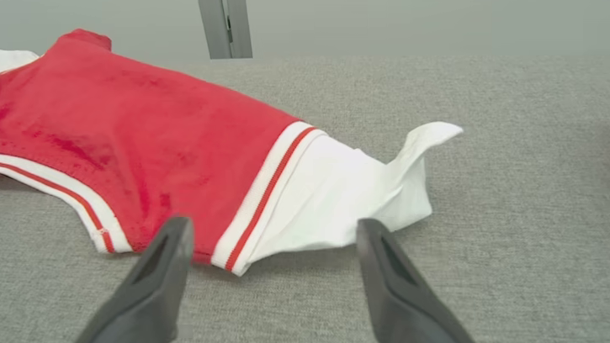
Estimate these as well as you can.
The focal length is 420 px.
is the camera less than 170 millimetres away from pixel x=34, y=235 No
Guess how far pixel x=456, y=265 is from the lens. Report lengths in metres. 0.192 metres
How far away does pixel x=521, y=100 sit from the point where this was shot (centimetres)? 31.0 centimetres
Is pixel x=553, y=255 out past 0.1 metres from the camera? Yes
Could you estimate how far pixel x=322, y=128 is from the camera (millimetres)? 283 millimetres
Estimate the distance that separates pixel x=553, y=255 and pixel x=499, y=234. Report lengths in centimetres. 2.3 centimetres
